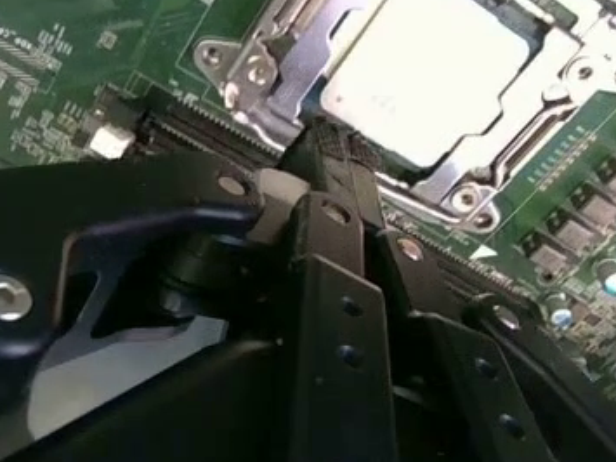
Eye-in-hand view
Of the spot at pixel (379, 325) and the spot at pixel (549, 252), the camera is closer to the spot at pixel (379, 325).
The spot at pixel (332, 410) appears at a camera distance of 73 mm.
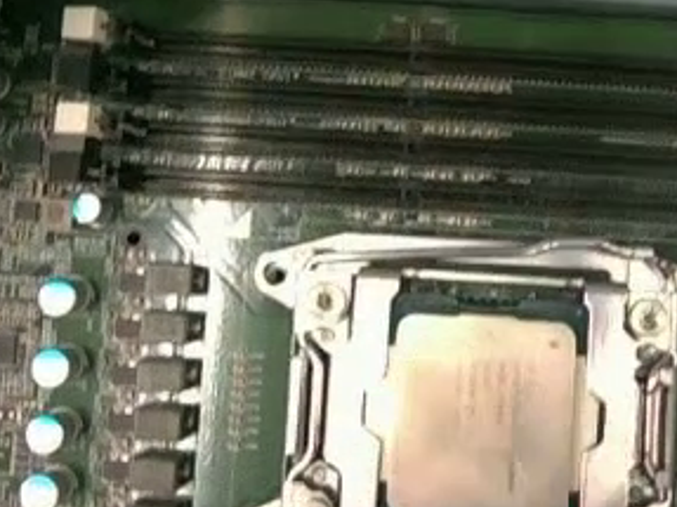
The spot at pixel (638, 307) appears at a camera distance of 195 mm.
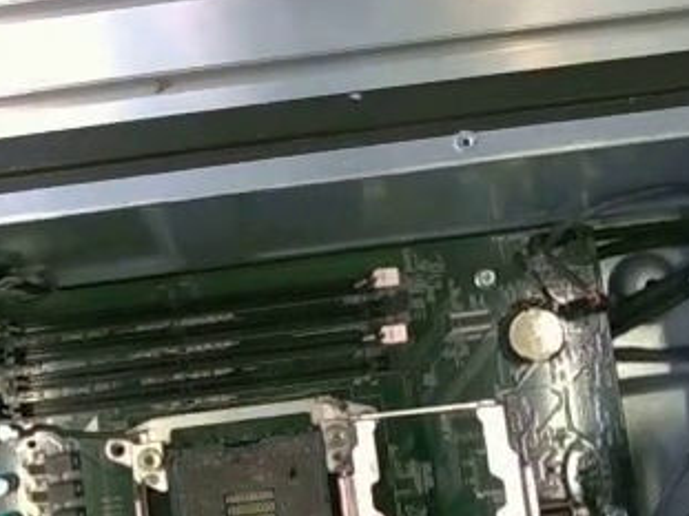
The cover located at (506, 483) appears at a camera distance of 329 mm.
